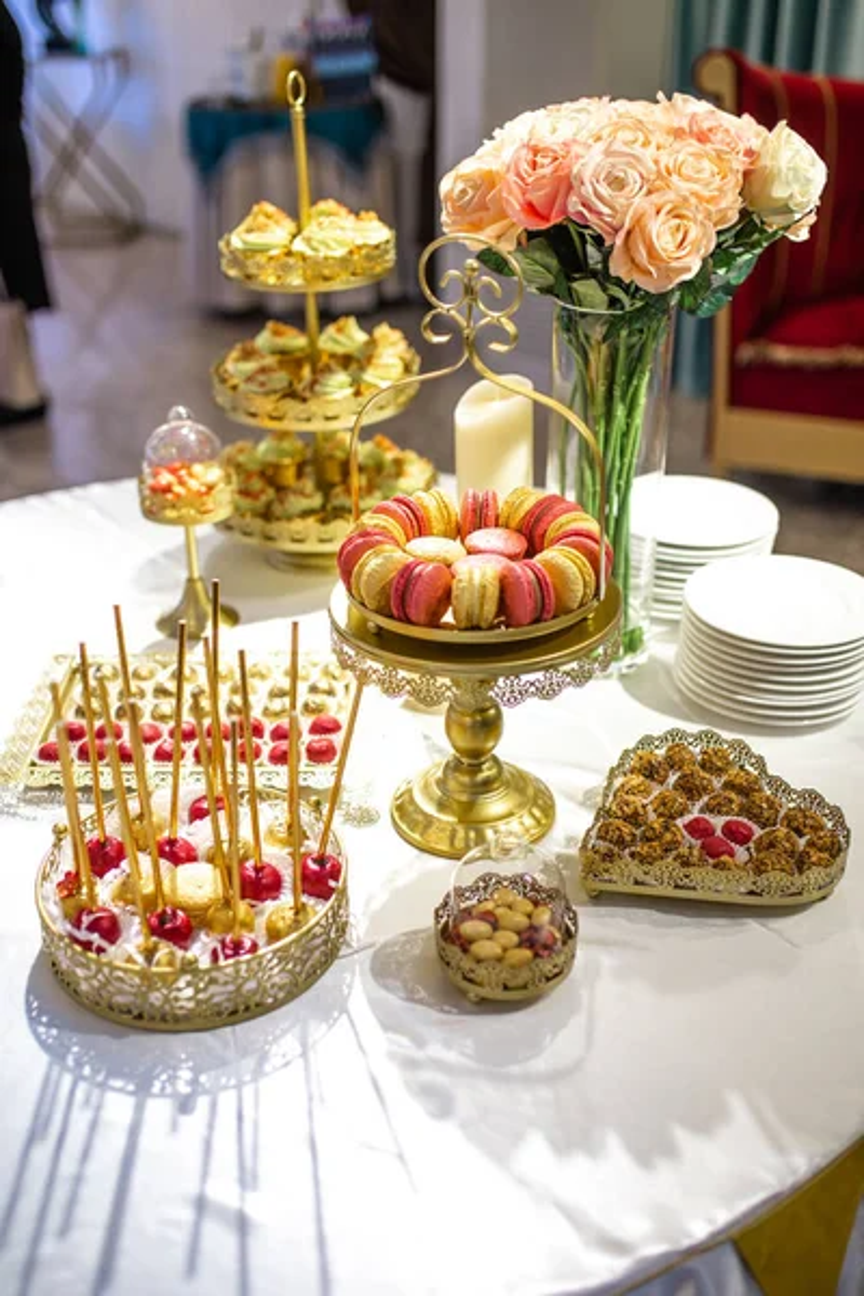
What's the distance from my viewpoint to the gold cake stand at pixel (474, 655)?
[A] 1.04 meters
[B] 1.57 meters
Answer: B
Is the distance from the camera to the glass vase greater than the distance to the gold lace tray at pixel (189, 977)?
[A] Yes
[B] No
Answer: A
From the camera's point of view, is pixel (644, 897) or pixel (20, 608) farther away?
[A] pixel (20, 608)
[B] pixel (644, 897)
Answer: A
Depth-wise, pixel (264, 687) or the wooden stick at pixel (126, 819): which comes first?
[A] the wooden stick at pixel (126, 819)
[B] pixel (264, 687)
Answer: A
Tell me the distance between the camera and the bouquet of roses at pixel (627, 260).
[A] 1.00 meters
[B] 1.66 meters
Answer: B
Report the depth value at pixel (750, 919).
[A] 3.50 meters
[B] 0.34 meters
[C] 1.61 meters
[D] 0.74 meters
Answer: C
